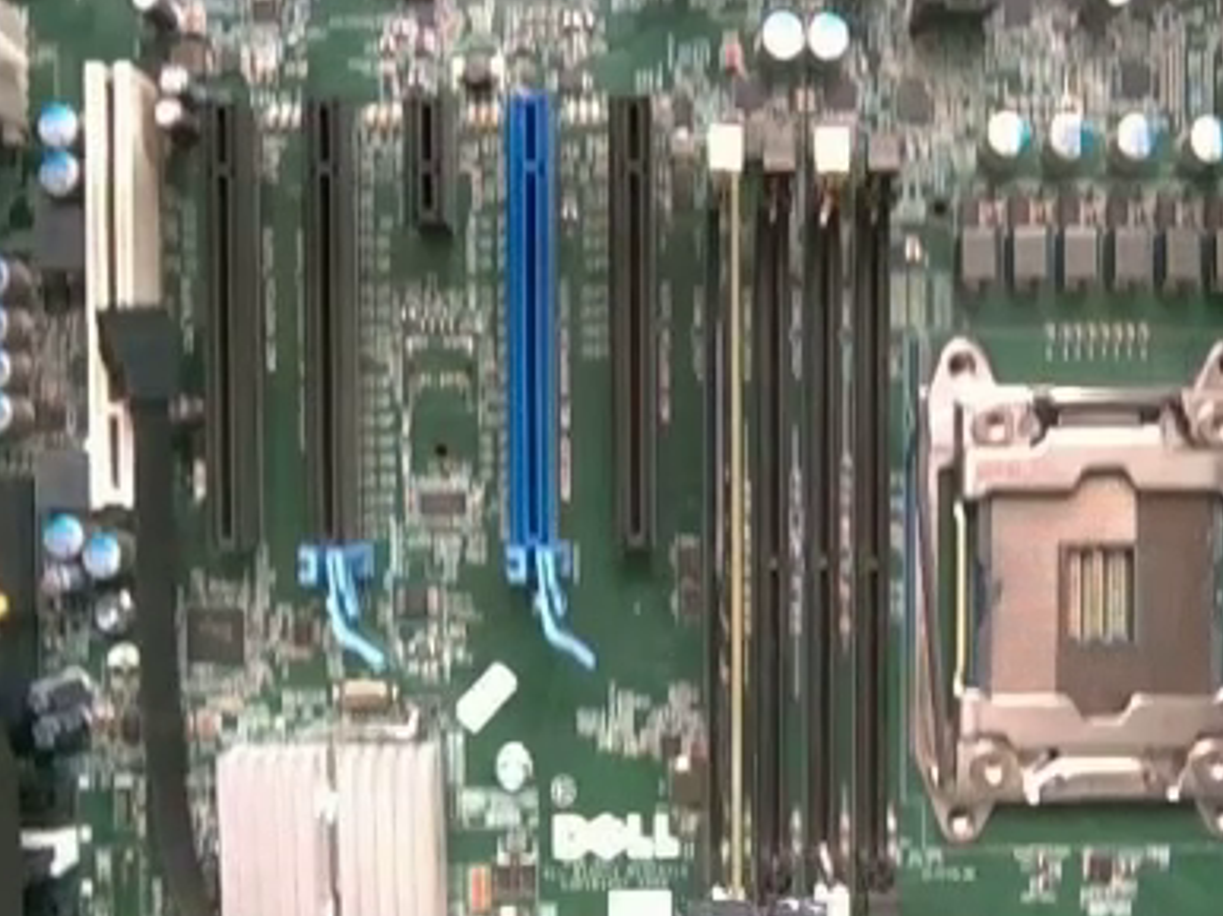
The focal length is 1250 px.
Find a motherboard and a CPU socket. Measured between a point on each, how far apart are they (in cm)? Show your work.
Motherboard: pixel (749, 464), depth ~ 25.4 cm
CPU socket: pixel (1094, 562), depth ~ 25.5 cm
Offset across the image ~ 7.4 cm
Depth offset = 25.5 - 25.4 = 0.1 cm
Total distance = sqrt(offset across the image**2 + depth offset**2) = sqrt(7.4**2 + 0.1**2) = 7.4 cm
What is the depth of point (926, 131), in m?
0.26
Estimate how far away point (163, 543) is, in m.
0.25
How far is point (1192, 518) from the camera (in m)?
0.26
